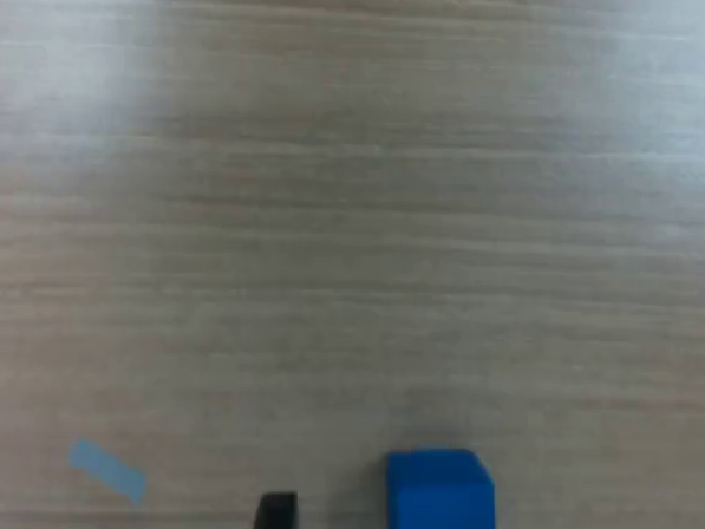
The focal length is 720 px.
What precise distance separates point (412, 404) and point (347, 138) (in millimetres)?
79

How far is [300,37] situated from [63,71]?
0.065 metres

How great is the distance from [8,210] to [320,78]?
0.093 metres

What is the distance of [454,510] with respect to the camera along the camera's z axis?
18.7 cm

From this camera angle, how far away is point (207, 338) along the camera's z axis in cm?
20.5

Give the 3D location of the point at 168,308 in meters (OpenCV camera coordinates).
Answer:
(-0.052, 0.012, 0.204)

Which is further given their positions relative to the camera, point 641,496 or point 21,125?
point 641,496

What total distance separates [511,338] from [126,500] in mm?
119

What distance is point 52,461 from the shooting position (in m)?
0.204

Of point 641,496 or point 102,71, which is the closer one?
point 102,71

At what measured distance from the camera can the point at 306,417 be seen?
0.209 m

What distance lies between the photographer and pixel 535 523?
21.6 centimetres

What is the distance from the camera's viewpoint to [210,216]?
0.203m

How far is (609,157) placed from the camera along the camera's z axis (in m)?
0.212

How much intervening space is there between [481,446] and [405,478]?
0.032 meters

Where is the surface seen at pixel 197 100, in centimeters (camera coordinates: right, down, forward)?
(-4.3, -4.5, 20.1)

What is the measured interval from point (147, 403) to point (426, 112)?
11.5cm

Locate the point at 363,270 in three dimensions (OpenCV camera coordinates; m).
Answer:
(0.003, 0.002, 0.208)

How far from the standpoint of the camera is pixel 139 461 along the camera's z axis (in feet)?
0.675

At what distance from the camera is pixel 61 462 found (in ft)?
0.669
